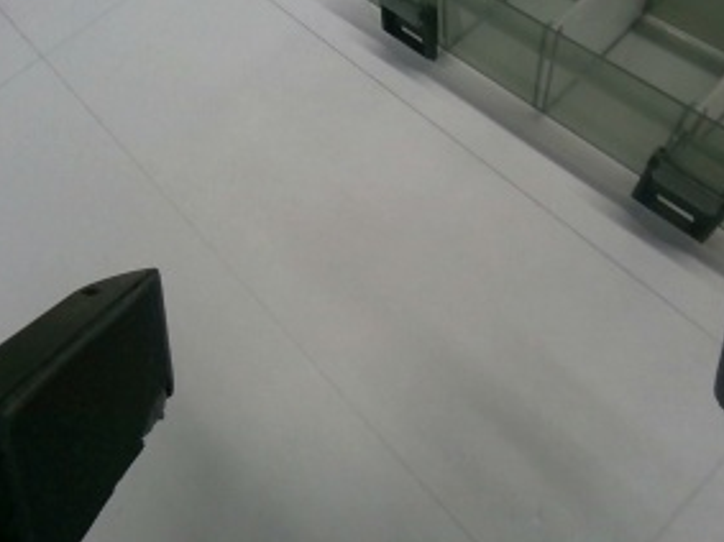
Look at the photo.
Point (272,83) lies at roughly 0.231 meters from the camera.
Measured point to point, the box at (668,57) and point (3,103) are 0.280 meters apart.
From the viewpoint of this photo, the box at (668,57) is 0.201 meters away.
